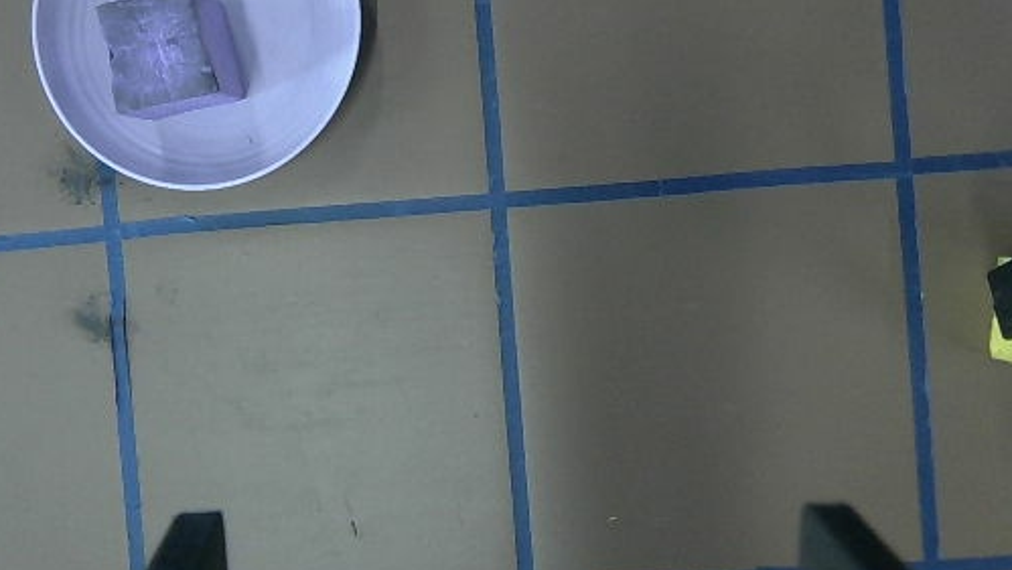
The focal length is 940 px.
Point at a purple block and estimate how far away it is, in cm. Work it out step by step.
Pixel: (173, 57)
Edge pixels: (112, 65), (232, 37)
Apparent size = √((232 − 112)² + (65 − 37)²) = 123 px
True size ≈ 7.3 cm
Depth = focal length × true size ÷ apparent size = 940 × 7.3 ÷ 123 = 55.8 cm
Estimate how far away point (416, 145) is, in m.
0.575
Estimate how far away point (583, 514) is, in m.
0.568
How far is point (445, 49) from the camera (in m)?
0.573
